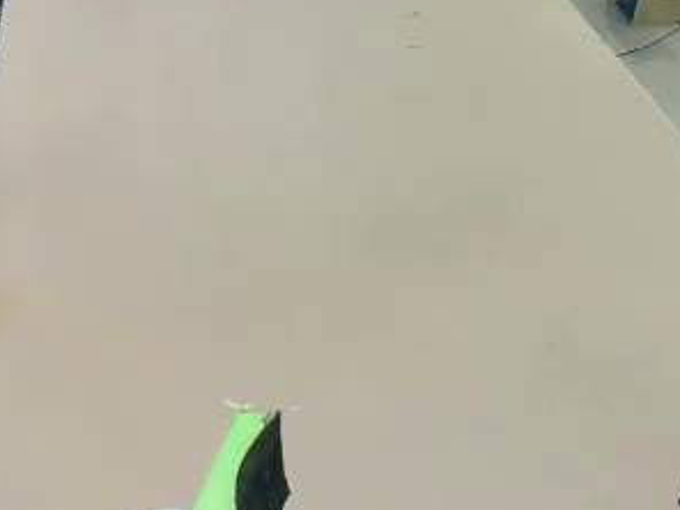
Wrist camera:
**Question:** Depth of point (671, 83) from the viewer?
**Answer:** 217.2 centimetres

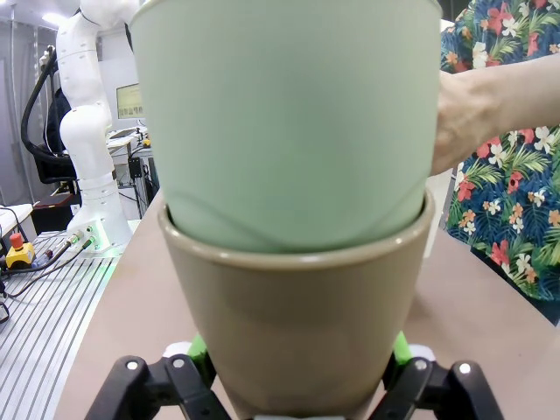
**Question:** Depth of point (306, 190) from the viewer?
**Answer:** 6.1 centimetres

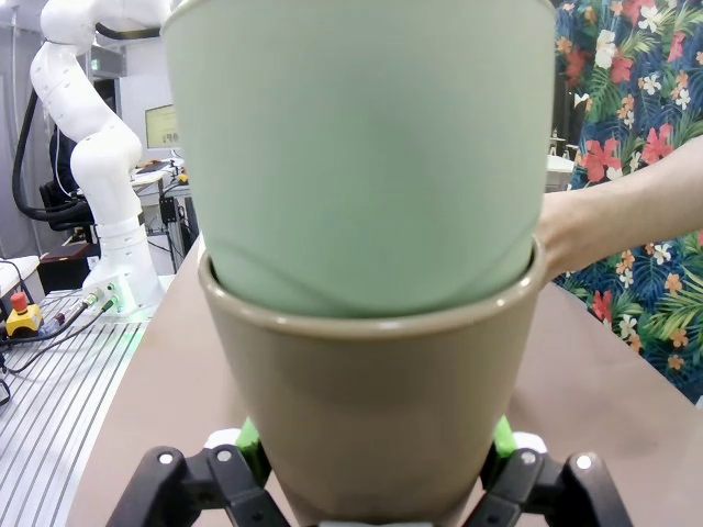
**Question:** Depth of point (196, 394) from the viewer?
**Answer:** 36.7 centimetres

